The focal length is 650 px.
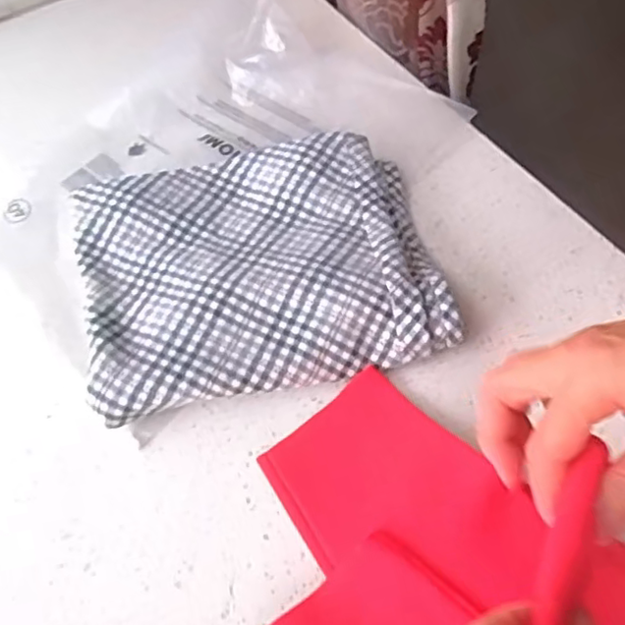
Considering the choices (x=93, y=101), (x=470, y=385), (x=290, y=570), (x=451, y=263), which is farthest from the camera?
(x=93, y=101)

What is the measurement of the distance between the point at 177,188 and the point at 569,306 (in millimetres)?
316

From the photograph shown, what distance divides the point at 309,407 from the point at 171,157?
294 mm

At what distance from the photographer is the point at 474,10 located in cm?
68.5

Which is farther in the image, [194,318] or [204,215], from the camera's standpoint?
[204,215]

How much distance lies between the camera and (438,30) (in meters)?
0.78

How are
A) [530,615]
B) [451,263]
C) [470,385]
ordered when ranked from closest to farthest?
[530,615] → [470,385] → [451,263]

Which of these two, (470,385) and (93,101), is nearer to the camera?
(470,385)

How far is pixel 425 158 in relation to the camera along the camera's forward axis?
57.0 centimetres

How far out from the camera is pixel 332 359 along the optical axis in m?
0.43

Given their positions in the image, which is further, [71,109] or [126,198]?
[71,109]

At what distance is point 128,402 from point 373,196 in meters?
0.24

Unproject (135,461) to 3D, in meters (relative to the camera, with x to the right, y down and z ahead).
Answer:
(-0.118, 0.099, 0.431)

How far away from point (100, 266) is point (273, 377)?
167mm

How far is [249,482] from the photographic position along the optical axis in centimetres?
41.5

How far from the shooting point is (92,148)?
2.004 feet

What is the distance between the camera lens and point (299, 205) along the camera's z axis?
0.51 metres

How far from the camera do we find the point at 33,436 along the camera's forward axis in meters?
0.45

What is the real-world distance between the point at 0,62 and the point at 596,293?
65.0cm

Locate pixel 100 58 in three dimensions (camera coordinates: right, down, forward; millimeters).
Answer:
(-217, -261, 662)

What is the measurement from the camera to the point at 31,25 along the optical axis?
2.386ft

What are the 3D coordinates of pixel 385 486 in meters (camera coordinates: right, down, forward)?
(0.043, 0.103, 0.382)

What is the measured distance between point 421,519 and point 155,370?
0.19 meters
